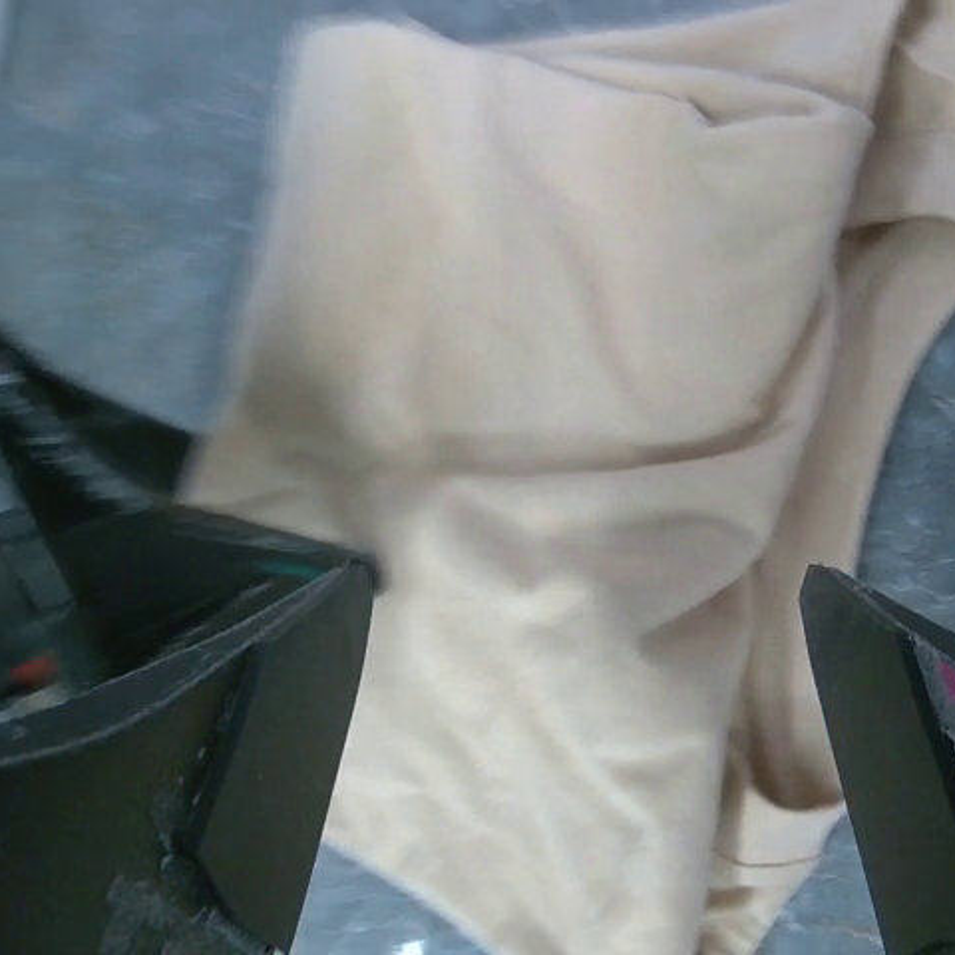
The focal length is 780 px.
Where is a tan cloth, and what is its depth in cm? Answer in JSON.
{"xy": [601, 297], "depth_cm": 21.4}
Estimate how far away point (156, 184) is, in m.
0.329
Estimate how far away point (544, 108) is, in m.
0.216
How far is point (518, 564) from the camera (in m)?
0.216
